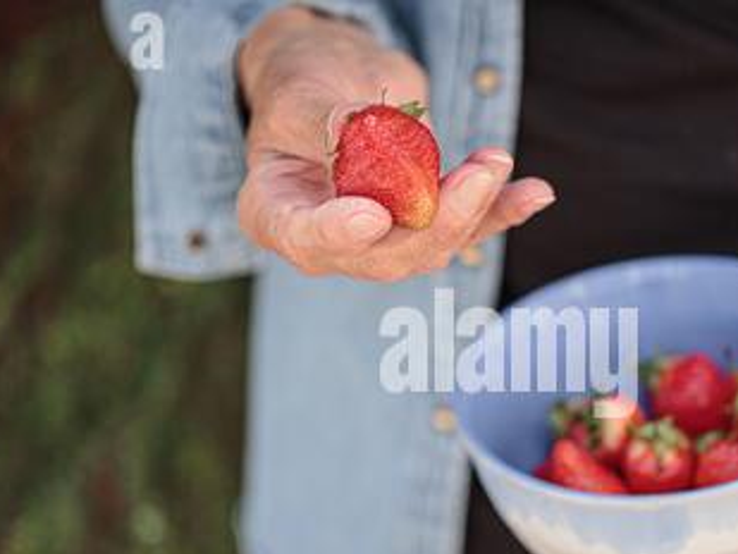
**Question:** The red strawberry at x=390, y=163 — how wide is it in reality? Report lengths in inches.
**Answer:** ~1.4 in

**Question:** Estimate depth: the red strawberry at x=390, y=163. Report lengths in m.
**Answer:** ~0.806 m

